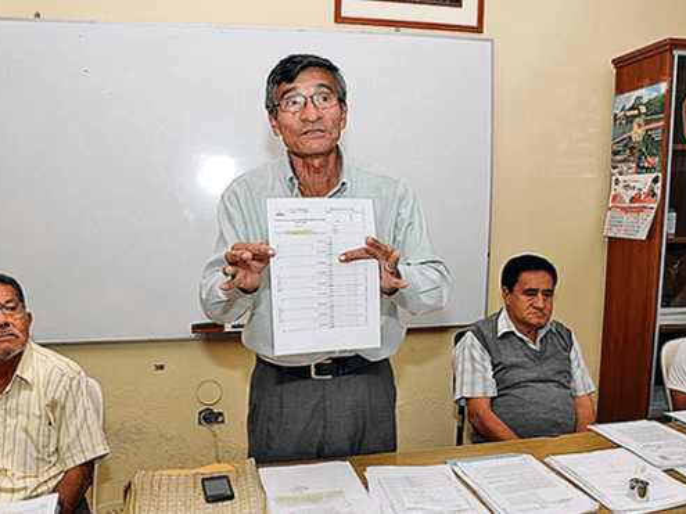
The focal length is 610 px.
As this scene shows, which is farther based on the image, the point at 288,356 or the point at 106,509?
the point at 106,509

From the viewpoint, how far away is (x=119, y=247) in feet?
8.34

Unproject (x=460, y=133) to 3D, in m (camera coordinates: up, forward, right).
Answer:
(0.56, 2.75, 0.53)

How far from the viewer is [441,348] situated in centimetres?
288

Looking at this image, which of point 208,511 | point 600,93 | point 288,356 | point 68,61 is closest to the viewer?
point 208,511

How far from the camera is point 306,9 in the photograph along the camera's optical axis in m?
2.61

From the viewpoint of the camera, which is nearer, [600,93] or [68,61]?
[68,61]

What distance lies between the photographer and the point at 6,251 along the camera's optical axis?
2.46m

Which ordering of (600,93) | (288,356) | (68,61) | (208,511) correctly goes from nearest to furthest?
(208,511) < (288,356) < (68,61) < (600,93)

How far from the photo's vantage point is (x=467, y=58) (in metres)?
2.72

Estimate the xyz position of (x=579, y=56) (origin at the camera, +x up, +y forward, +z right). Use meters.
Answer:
(0.94, 2.86, 1.11)

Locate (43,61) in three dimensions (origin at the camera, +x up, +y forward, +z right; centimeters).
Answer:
(77, 241, -118)

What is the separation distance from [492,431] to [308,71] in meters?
1.33

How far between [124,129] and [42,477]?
1376 millimetres

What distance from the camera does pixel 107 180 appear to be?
2.51m

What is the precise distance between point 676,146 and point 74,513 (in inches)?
106

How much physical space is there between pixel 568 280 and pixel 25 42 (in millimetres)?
2599

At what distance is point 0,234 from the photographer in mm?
2444

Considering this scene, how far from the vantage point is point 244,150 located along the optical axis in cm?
261

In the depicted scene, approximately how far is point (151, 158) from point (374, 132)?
0.95 metres

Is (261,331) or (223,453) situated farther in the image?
(223,453)

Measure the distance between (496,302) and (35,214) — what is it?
2063 millimetres

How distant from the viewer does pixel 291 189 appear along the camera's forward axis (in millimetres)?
1774
